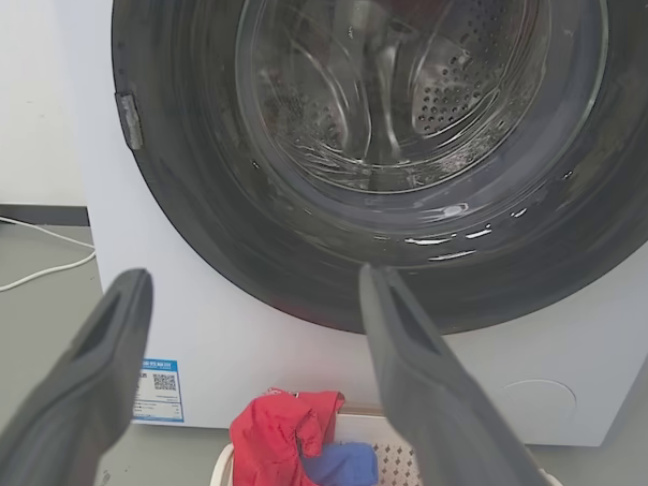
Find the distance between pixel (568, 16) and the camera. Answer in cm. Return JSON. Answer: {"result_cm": 45.3}
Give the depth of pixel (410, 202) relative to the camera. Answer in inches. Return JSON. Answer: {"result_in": 21.5}
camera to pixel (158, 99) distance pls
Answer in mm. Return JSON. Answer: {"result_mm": 423}
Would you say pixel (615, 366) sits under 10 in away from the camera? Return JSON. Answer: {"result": false}
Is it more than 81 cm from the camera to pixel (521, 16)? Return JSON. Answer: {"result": false}
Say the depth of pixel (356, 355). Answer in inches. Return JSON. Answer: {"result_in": 23.8}
